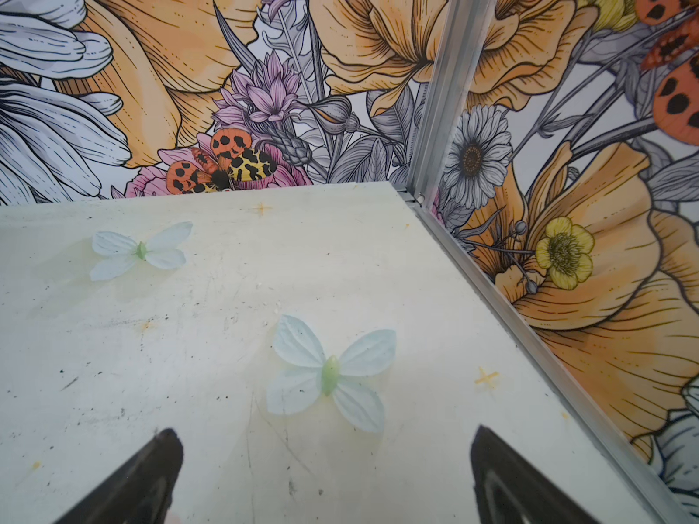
Q: Which is the closer of the two, the spot at (226, 236) or the spot at (230, 373)?
A: spot at (230, 373)
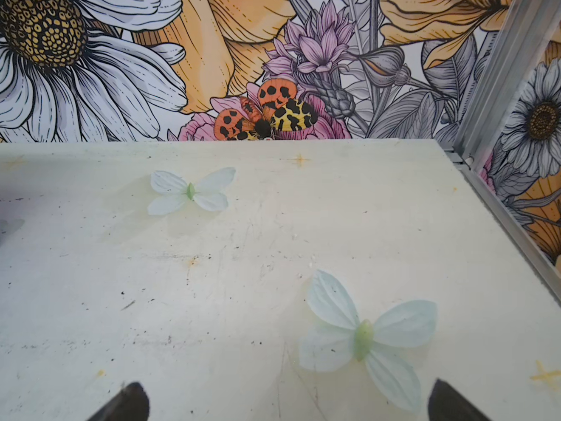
Q: Which is the closer of the two, the spot at (67, 352) or the spot at (85, 21)?
A: spot at (67, 352)
